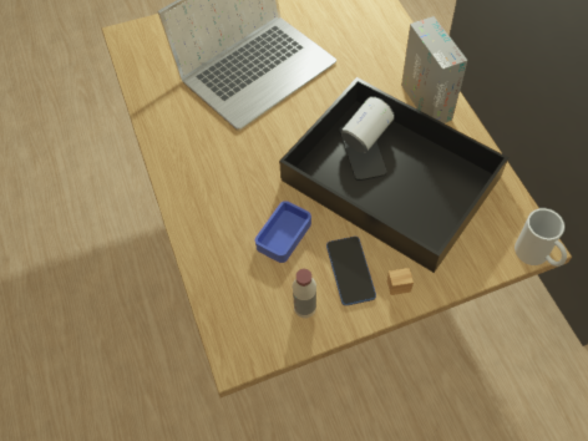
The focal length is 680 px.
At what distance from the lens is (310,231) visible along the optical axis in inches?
57.87

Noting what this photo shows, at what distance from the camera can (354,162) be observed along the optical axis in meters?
1.547

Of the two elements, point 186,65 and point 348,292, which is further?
point 186,65

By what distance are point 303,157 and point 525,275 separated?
1.807 ft

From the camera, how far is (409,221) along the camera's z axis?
147.1 cm

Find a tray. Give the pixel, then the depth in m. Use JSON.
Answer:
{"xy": [283, 232], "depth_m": 1.467}

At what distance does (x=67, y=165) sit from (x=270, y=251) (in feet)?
4.813

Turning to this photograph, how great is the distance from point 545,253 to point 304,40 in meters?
0.816

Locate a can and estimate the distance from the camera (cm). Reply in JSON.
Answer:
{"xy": [368, 125], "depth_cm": 150.4}

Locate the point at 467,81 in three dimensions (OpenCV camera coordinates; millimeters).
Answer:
(602, -481, 2327)

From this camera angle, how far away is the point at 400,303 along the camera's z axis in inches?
54.14

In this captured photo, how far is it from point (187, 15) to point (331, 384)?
46.61 inches

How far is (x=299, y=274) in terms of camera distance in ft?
4.130

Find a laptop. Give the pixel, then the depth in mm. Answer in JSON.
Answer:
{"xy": [241, 44], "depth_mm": 1751}

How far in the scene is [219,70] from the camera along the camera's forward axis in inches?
67.15

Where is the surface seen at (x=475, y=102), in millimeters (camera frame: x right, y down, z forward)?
(627, -407, 2326)

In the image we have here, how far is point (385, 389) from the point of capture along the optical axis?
6.962 feet

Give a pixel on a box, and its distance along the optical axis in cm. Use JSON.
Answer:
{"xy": [432, 70], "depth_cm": 148.0}

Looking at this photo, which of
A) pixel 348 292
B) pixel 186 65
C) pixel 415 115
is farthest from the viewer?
pixel 186 65

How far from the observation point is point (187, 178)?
5.091ft

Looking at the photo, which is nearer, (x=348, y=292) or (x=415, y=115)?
(x=348, y=292)
